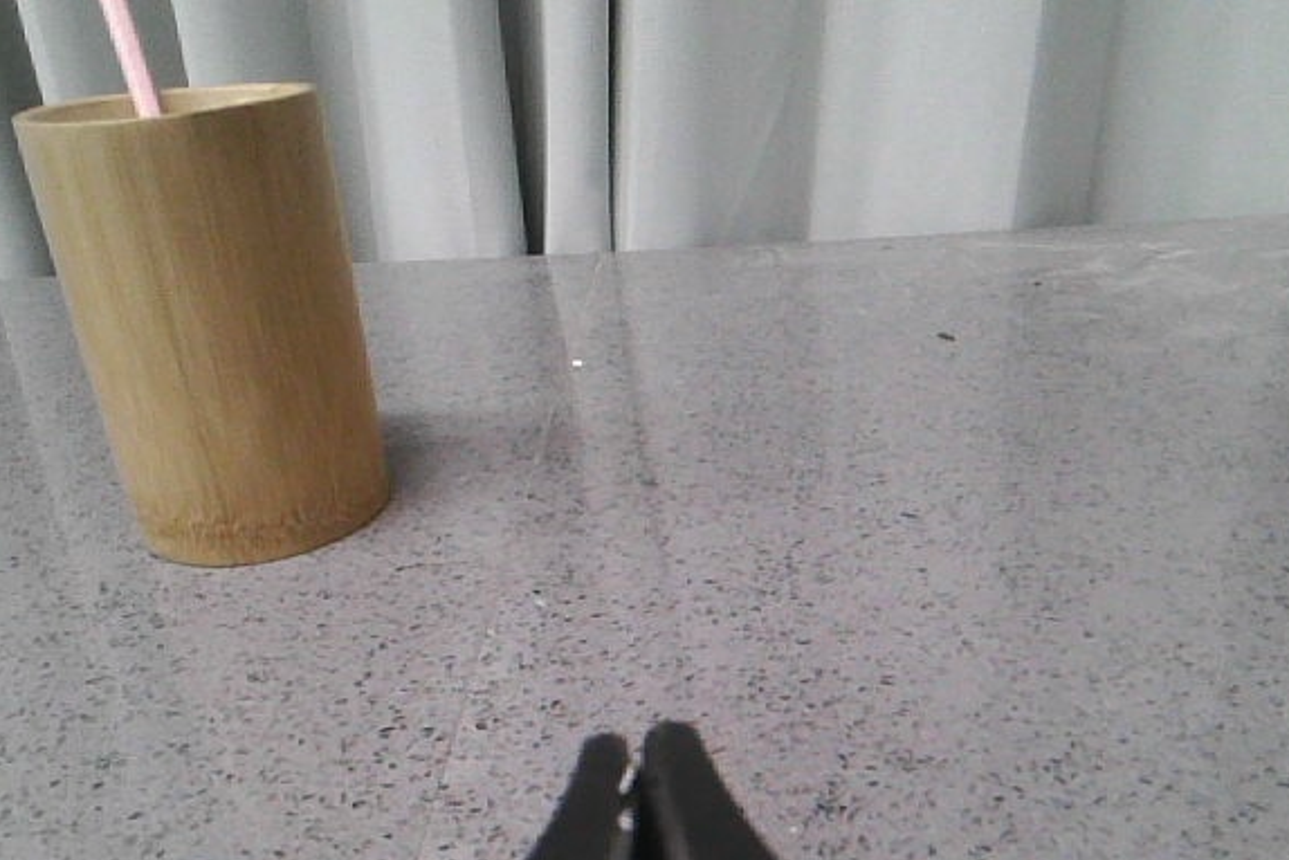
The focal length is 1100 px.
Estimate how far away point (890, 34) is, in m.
0.627
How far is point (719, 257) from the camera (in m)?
0.630
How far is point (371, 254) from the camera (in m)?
0.694
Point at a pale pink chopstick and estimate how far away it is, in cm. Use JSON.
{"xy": [129, 43], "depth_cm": 32.9}
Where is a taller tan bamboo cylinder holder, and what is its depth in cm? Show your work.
Pixel: (194, 216)
Opposite edges: (81, 349), (353, 290)
Apparent span = √((353 − 81)² + (349 − 290)²) = 278 px
Physical span ≈ 7.6 cm
Depth = focal length × physical span / apparent span = 1100 × 7.6 / 278 = 30.1 cm
